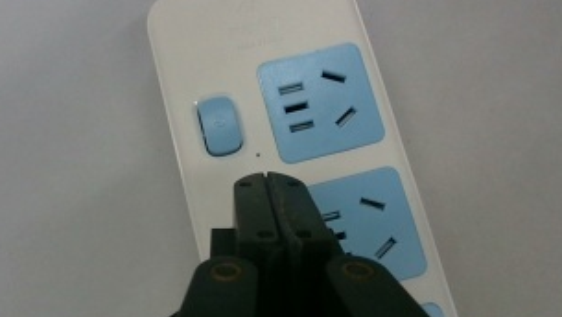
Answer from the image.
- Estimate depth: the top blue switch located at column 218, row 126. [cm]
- 12.8 cm.
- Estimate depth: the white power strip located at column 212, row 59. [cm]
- 13.3 cm.
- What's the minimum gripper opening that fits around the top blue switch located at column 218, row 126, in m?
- 0.012 m.
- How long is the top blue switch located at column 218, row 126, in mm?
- 19 mm.
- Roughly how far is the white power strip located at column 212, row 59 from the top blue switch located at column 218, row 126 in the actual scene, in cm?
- 2.3 cm.
